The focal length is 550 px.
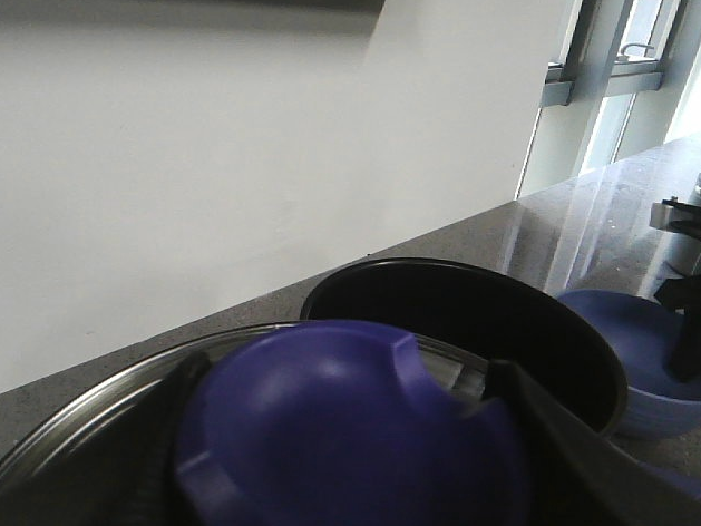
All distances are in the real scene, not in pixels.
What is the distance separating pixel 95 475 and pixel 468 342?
0.348m

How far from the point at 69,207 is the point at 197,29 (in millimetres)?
155

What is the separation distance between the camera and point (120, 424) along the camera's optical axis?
80mm

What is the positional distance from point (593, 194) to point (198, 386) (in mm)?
992

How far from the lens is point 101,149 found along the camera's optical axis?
14.91 inches

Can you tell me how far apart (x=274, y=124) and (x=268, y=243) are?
11.8cm

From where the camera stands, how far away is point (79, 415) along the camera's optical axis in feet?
0.760

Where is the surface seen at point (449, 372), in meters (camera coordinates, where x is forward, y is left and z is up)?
(0.247, -0.044, -0.049)

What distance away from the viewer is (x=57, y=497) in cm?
6.3

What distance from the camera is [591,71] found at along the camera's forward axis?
1566 millimetres

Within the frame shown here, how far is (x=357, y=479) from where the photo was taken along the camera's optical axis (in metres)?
0.094

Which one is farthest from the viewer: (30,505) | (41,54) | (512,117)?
(512,117)

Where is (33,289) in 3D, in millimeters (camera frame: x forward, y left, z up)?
(388, 220, -18)

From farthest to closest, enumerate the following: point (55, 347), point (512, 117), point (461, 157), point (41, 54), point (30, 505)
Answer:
1. point (512, 117)
2. point (461, 157)
3. point (55, 347)
4. point (41, 54)
5. point (30, 505)

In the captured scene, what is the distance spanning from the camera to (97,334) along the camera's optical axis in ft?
1.447

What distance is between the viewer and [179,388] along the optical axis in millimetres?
90

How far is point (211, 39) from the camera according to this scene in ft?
1.318

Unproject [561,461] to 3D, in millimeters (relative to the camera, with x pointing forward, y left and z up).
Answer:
(74, -28, -26)

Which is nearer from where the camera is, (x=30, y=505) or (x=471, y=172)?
(x=30, y=505)

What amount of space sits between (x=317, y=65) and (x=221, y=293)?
8.93 inches

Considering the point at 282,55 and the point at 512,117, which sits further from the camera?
the point at 512,117

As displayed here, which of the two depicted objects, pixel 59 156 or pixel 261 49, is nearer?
pixel 59 156
